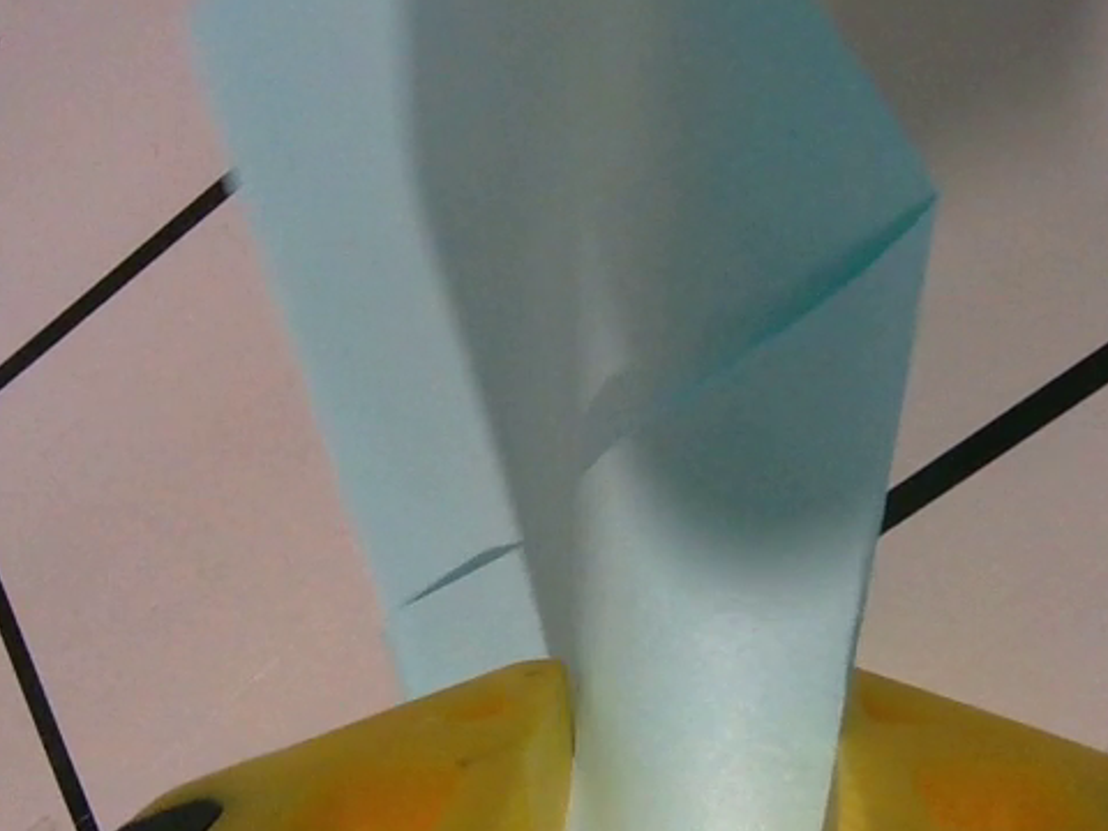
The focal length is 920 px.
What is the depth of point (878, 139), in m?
0.116
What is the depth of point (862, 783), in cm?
6.8
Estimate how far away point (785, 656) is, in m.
0.100
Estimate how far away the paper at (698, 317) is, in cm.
13.0
